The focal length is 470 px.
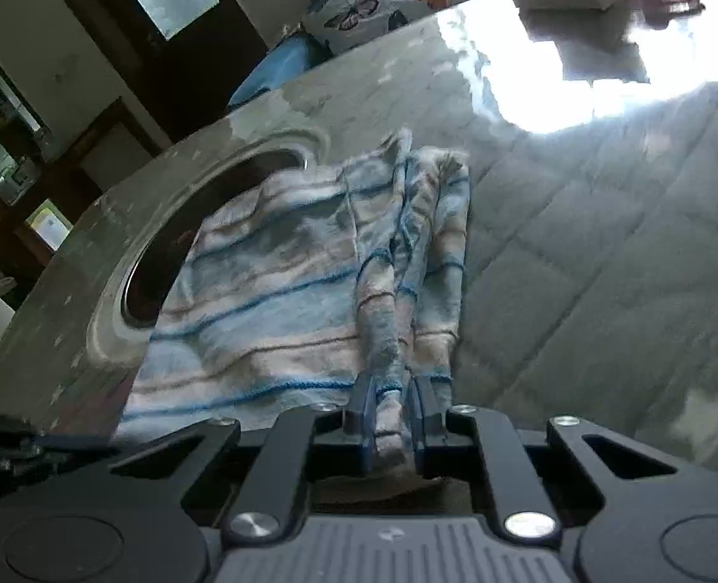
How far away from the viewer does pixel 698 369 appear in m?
0.138

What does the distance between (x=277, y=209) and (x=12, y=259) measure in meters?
4.962

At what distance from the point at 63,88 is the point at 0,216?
7.194ft

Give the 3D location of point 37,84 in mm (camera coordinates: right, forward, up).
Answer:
(-2148, 2372, 1317)

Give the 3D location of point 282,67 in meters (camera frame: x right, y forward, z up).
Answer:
(-0.265, 1.446, 0.742)

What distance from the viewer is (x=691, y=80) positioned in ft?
0.735

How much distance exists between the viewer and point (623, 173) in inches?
8.27

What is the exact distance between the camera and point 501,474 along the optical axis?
6.8cm

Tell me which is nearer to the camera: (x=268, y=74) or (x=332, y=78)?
(x=332, y=78)

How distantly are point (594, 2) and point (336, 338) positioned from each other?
0.383m

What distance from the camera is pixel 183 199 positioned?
543 mm

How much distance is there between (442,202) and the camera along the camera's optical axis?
0.255m

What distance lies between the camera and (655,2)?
29.6 centimetres

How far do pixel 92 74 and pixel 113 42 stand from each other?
236 mm

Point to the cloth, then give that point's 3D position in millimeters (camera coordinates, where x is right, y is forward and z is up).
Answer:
(297, 292), at (-34, 257, 0)

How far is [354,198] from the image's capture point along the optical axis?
0.285 meters

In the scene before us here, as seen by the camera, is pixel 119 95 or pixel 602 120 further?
pixel 119 95

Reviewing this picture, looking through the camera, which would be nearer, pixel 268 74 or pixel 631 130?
pixel 631 130
